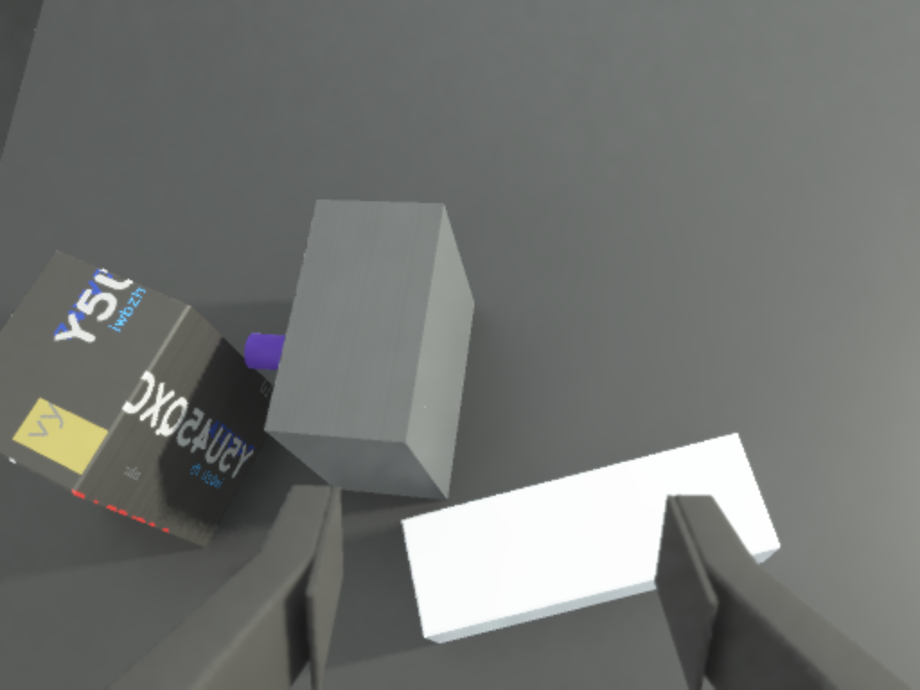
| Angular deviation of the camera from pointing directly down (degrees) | 25° |
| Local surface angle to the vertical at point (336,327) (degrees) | 90° |
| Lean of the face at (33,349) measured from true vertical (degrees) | 90° |
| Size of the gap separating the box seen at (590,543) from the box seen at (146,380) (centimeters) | 7 centimeters |
